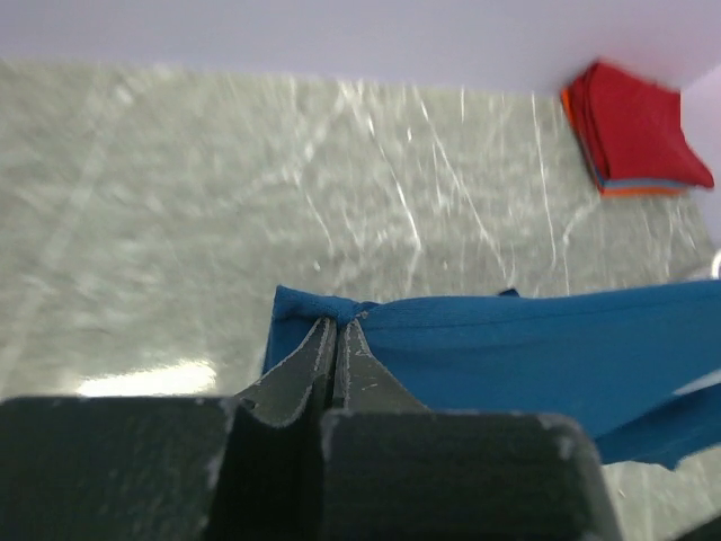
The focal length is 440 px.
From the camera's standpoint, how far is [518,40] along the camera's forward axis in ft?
2.090

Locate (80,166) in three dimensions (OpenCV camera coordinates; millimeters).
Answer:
(-298, -114, 466)

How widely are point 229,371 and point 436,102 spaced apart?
49.9 centimetres

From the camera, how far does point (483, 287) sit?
0.603 metres

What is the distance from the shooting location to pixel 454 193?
637mm

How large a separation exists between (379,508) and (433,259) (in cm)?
56.8

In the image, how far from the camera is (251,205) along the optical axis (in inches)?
20.53

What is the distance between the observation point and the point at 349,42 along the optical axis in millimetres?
575

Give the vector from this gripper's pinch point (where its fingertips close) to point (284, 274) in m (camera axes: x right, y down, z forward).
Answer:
(-0.080, -0.016, 0.361)

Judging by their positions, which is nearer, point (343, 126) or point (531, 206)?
point (343, 126)

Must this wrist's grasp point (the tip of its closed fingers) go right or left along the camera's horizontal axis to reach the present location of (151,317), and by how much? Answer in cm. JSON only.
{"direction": "left", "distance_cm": 20.5}

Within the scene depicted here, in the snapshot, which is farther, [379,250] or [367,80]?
[367,80]

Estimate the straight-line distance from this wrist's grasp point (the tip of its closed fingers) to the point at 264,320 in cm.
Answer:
35.1

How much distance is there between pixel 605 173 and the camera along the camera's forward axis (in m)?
0.711

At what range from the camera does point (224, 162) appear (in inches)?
20.72

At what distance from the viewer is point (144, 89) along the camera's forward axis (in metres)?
0.519

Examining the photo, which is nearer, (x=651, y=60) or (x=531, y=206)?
(x=531, y=206)

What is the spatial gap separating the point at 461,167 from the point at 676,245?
0.448 m

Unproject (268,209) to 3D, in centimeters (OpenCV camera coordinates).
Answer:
(-10.8, -7.7, 52.8)

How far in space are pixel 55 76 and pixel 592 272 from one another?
0.763 m

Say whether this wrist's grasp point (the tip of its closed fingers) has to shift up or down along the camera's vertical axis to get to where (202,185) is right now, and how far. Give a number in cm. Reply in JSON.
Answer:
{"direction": "up", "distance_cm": 11.9}

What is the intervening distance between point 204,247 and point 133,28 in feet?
0.850

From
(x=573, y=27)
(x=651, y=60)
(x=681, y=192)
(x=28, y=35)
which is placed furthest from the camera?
(x=681, y=192)

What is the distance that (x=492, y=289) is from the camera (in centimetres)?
60.9

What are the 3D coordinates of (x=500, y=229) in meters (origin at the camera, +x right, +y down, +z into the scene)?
(0.208, -0.064, 0.646)

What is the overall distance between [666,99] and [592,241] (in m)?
0.354

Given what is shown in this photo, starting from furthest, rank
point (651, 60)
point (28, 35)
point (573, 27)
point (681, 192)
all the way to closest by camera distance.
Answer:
point (681, 192)
point (651, 60)
point (573, 27)
point (28, 35)
